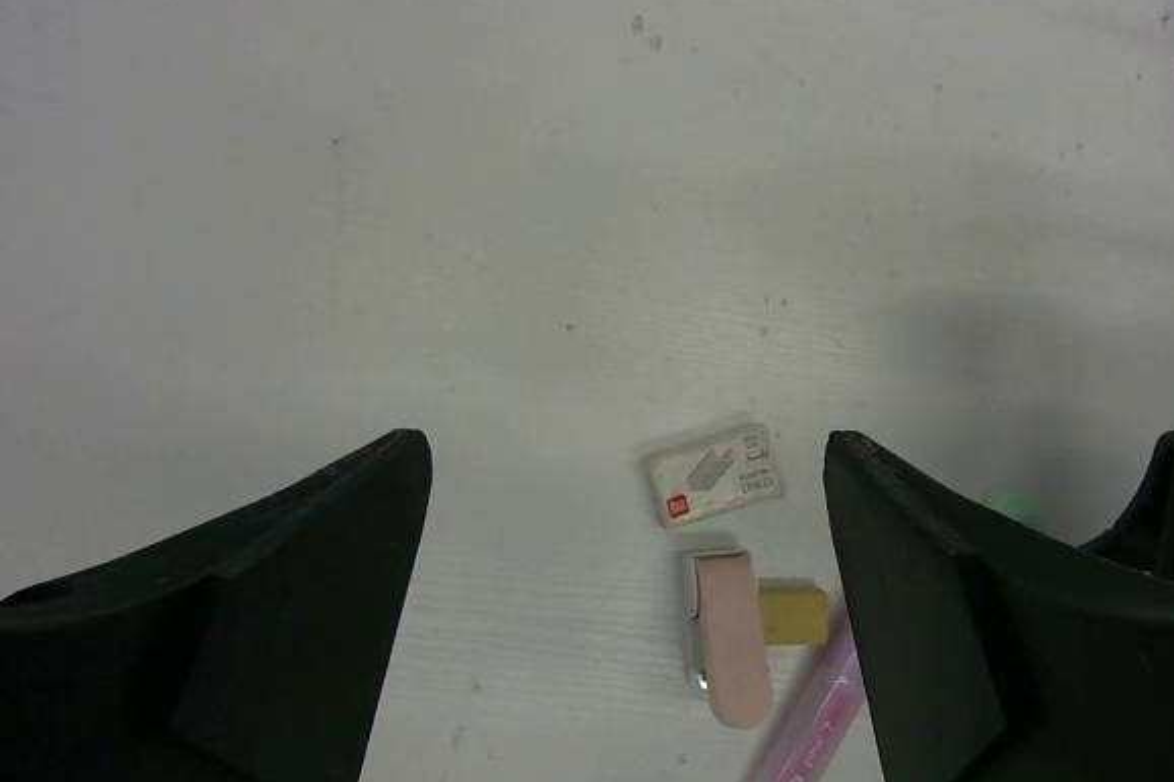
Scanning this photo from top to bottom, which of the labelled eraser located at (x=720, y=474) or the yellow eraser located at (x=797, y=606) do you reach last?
the yellow eraser
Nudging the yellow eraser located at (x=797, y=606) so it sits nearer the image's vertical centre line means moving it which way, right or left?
left
